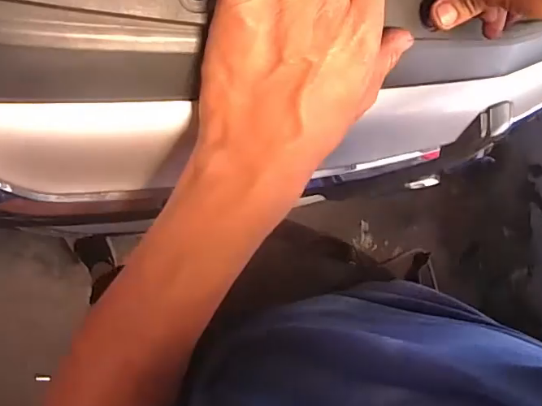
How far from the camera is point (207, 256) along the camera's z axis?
0.789 feet

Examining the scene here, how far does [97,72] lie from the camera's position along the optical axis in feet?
0.710

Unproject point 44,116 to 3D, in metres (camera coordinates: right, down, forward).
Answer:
(-0.108, -0.037, 0.217)

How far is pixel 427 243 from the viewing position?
176.2 centimetres

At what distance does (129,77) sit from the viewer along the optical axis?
0.227 m

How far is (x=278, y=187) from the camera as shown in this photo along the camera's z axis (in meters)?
0.239

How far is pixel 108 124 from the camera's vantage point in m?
0.237

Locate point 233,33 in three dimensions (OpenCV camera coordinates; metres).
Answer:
(-0.017, -0.076, 0.216)

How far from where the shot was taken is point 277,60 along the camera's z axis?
221 mm

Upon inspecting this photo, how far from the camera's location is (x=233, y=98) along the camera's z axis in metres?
0.230

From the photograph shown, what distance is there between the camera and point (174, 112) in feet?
0.830
